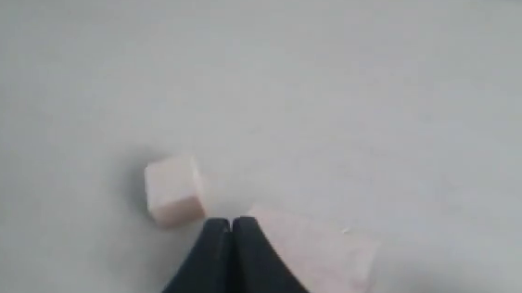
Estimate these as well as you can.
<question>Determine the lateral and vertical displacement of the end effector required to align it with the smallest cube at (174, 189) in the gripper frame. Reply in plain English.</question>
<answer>In the gripper's frame, pointing the fingers straight at the smallest cube at (174, 189) calls for a shift of 1.5 inches to the left and 3.9 inches down.</answer>
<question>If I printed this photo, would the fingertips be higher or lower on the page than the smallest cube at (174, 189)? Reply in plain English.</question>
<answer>The fingertips are lower in the photo.</answer>
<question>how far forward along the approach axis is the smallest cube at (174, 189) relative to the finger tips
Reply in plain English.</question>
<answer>The along-axis distance from the fingertips to the smallest cube at (174, 189) works out to 8.6 inches.</answer>
